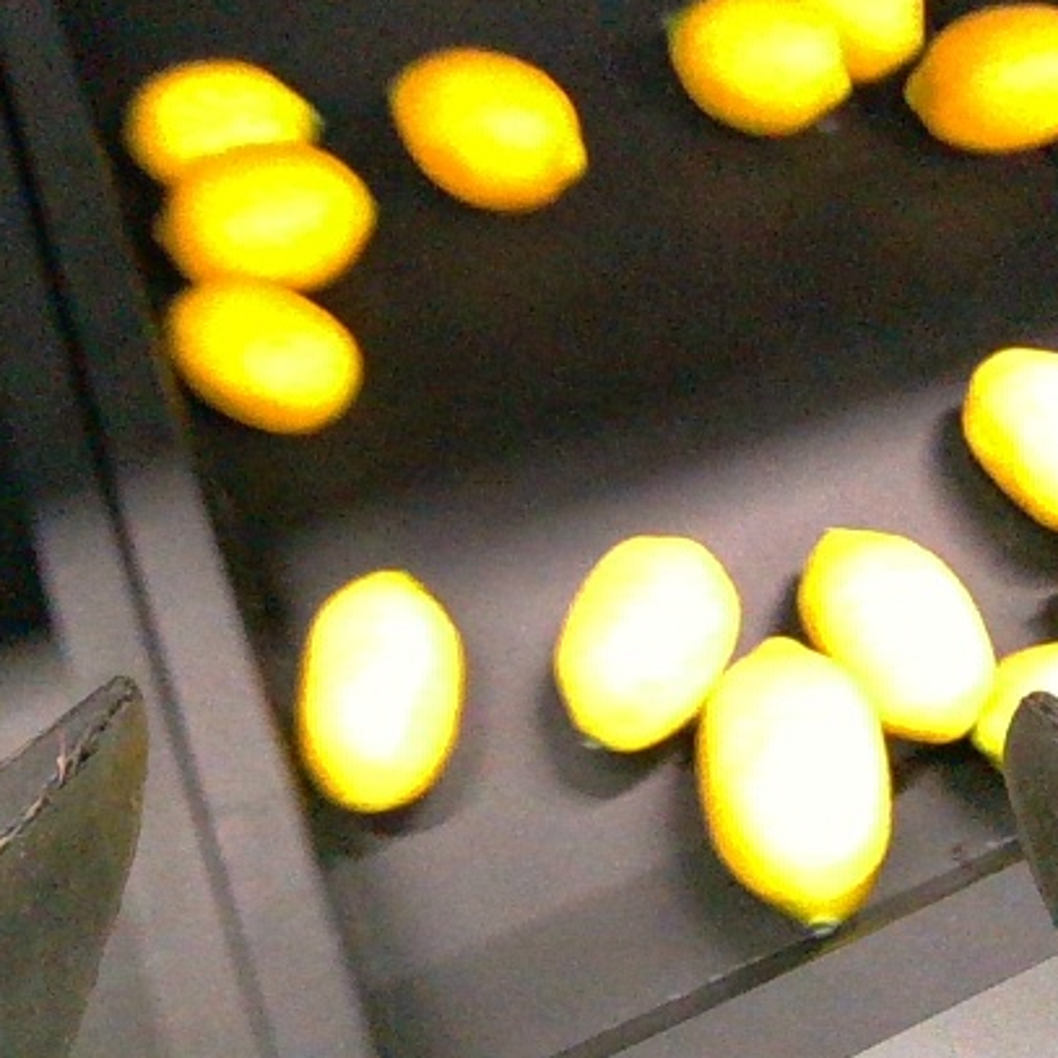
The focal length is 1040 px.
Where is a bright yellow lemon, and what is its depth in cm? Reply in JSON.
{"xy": [794, 778], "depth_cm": 30.5}
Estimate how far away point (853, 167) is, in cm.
52.6
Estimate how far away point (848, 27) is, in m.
0.518
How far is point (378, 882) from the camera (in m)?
0.342
